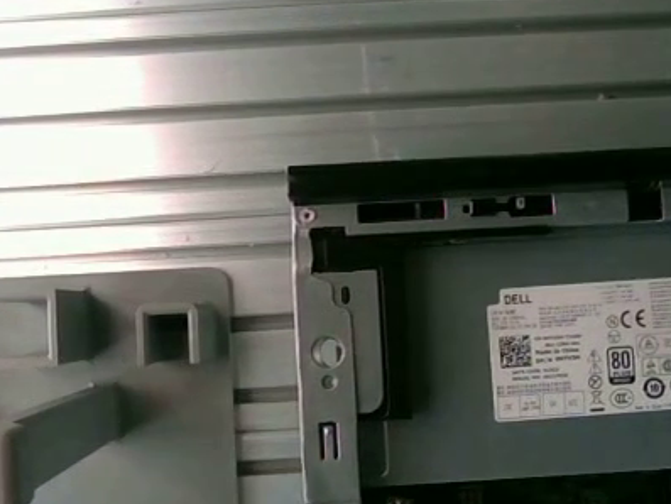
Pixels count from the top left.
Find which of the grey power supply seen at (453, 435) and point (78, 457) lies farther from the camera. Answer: Point (78, 457), by depth.
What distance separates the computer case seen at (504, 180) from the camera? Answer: Roughly 20.6 centimeters.
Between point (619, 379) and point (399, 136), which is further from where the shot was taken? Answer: The more distant is point (399, 136).
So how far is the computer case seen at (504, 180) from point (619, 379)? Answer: My estimate is 7.5 centimeters.
